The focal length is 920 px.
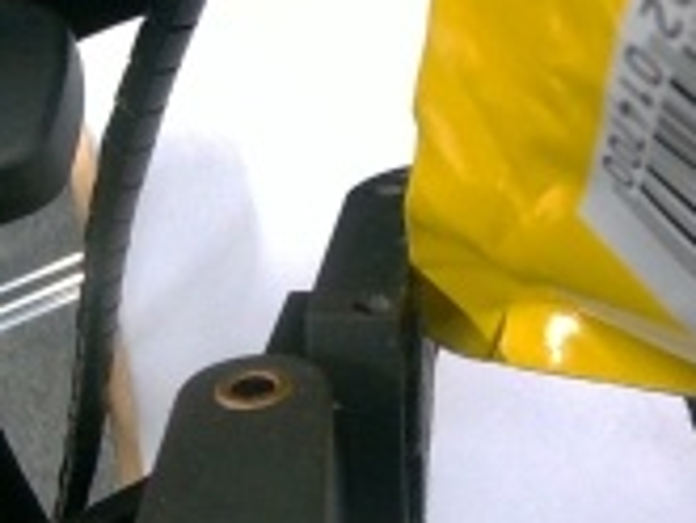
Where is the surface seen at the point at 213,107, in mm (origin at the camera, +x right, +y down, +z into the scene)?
(-46, -54, 328)

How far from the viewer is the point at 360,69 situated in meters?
0.319

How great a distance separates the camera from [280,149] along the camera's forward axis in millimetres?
305

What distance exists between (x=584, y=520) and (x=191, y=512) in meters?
0.156

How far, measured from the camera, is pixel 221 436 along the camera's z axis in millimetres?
70

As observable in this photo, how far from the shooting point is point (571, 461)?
0.686 ft

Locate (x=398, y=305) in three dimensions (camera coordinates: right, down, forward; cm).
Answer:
(0.5, 0.4, 8.3)

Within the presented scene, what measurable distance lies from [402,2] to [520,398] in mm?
175

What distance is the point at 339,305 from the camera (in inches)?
3.31

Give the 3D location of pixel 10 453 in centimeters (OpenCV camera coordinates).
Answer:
(-12.5, 7.2, 37.5)

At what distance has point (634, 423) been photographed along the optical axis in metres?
0.210

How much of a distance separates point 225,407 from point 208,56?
0.291 metres

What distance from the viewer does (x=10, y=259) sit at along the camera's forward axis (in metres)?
1.311

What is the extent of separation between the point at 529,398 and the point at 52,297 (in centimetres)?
109.8

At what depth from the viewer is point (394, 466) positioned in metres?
0.083

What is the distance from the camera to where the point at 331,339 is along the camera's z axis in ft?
0.270

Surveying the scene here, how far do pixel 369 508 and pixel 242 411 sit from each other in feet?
0.063
